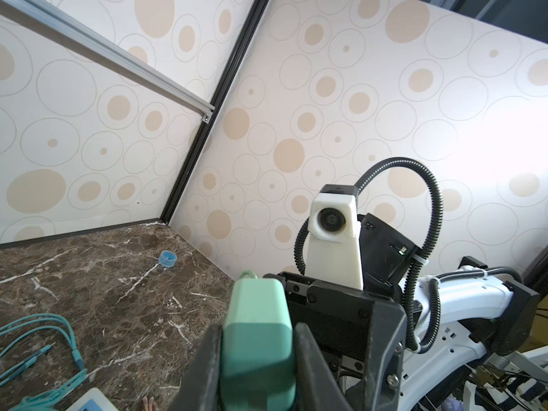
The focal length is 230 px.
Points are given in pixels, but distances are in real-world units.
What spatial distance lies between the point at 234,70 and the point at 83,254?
69.0 cm

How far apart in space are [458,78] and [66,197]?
104.9 cm

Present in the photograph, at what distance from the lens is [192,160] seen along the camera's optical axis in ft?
2.77

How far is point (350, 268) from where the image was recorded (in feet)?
0.66

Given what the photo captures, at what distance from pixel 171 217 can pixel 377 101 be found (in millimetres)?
814

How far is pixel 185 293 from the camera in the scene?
59.5 cm

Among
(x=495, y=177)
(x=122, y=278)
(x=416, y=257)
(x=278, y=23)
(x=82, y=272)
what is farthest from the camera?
(x=278, y=23)

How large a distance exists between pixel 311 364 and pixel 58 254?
64.0 cm

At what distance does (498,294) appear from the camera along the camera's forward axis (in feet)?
1.19

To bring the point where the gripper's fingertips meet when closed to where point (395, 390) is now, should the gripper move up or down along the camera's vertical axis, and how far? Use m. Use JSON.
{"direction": "down", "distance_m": 0.066}

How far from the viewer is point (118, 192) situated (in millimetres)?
656

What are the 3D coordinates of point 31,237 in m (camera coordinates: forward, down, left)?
(0.489, 0.069, 0.567)

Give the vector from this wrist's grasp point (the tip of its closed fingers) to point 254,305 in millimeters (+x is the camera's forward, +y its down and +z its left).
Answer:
(3, -12, 0)

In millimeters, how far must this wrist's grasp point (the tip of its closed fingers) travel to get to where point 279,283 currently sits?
27

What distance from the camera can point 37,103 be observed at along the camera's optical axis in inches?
15.44

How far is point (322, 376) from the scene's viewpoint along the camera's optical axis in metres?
0.07

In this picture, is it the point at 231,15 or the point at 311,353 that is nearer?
the point at 311,353

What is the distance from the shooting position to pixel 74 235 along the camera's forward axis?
54.3 cm

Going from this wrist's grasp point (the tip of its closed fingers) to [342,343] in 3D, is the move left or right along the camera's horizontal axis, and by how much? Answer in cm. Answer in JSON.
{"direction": "right", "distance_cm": 6.3}

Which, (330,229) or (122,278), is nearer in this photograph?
(330,229)

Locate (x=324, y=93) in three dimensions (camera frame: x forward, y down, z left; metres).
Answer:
(0.737, -0.327, -0.155)

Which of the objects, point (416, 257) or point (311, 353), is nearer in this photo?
point (311, 353)

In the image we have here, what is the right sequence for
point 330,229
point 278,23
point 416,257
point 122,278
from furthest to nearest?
point 278,23
point 122,278
point 416,257
point 330,229

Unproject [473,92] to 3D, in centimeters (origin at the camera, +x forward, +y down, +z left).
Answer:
(64.6, -27.4, -51.5)

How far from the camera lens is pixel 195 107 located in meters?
0.72

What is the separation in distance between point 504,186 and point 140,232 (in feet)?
3.38

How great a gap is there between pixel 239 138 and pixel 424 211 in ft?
2.01
